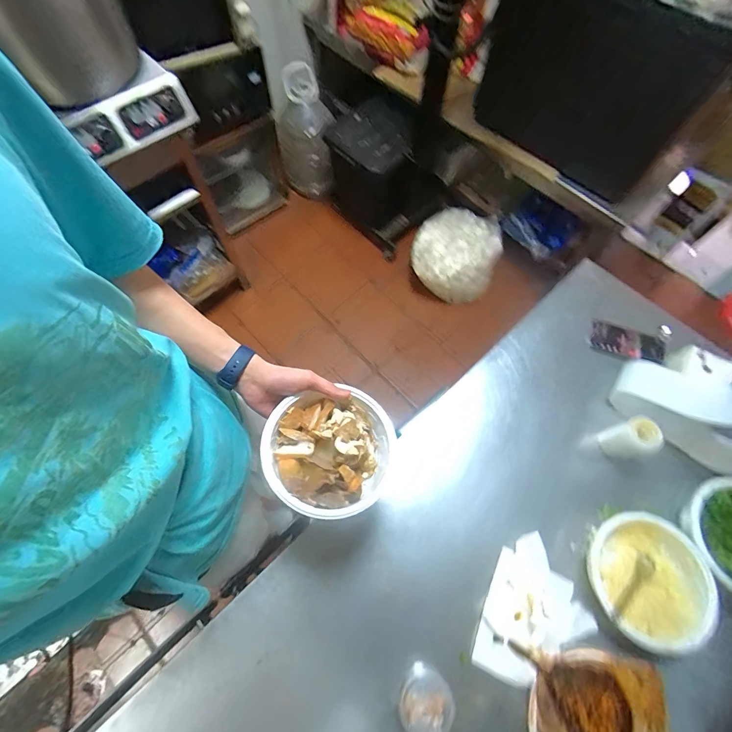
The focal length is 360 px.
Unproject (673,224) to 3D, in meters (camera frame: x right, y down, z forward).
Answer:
(1.732, -0.798, 2.021)

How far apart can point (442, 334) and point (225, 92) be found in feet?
4.306

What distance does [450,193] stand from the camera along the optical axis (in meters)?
1.925

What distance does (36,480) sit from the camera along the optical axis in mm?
212

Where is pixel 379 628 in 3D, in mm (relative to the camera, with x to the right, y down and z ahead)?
(22, 406, 555)

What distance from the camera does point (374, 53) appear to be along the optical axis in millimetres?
1660

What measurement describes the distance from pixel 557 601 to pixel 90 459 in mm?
617

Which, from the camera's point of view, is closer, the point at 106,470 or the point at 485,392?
the point at 106,470

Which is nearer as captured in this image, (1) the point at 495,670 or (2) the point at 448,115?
(1) the point at 495,670

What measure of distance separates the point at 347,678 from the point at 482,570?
0.257 m

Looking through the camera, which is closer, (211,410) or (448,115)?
(211,410)

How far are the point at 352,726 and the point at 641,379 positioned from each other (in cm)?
72.5

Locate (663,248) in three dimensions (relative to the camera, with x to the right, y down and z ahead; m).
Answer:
(1.561, -0.618, 1.884)

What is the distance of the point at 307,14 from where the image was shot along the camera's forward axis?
185.1 cm

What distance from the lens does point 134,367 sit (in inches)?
11.39

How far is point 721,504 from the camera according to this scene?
0.573 meters

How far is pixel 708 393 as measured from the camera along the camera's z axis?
1.989 ft

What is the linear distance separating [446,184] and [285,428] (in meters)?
1.841

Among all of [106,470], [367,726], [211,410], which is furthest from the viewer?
[367,726]

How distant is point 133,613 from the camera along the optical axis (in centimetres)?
119.3

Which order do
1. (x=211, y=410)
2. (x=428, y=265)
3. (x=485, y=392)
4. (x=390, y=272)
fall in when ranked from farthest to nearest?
(x=390, y=272) → (x=428, y=265) → (x=485, y=392) → (x=211, y=410)

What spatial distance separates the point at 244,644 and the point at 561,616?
1.517 feet

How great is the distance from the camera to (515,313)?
1.518m
